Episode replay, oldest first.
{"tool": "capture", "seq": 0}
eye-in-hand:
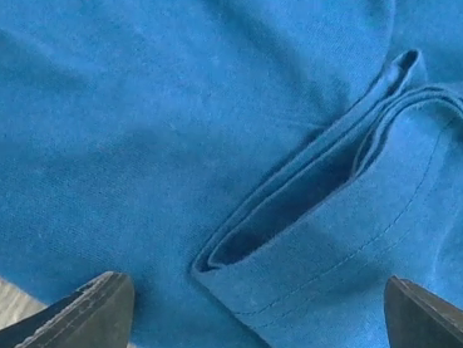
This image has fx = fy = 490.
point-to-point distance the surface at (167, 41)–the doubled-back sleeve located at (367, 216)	8 cm.
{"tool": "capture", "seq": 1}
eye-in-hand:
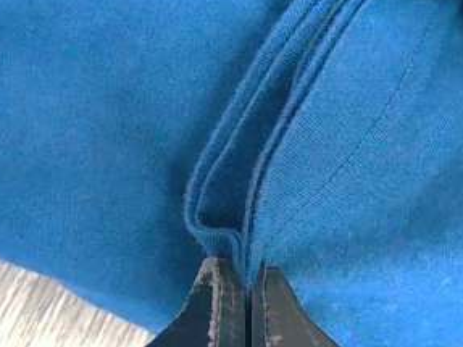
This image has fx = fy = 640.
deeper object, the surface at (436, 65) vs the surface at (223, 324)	The surface at (436, 65).
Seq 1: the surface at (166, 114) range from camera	15 cm.
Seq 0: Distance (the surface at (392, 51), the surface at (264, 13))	5 cm.
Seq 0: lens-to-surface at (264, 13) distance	15 cm.
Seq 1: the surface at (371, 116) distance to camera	15 cm.
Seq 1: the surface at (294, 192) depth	14 cm.
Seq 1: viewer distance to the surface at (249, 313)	11 cm.
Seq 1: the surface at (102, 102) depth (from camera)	15 cm.
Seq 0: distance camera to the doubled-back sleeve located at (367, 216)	15 cm.
